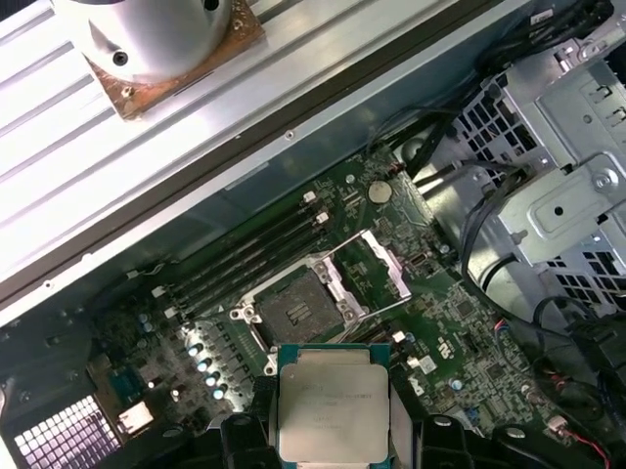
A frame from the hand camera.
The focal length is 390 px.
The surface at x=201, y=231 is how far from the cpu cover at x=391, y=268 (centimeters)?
14.5 centimeters
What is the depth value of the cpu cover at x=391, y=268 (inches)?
11.1 inches
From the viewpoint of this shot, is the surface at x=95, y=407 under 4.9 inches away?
No
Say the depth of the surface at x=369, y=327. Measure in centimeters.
32.9 centimeters
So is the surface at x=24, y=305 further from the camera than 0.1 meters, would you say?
Yes
